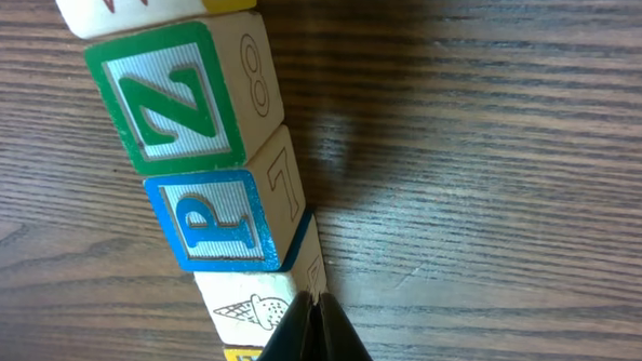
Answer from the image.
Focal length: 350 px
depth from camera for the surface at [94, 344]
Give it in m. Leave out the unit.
0.181
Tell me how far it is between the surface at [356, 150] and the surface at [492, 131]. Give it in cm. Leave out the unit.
3.7
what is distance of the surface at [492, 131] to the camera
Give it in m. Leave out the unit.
0.094
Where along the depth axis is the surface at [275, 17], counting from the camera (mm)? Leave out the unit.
90
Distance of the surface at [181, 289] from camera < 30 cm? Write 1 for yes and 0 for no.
1
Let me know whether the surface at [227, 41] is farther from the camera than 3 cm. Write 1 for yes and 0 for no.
1
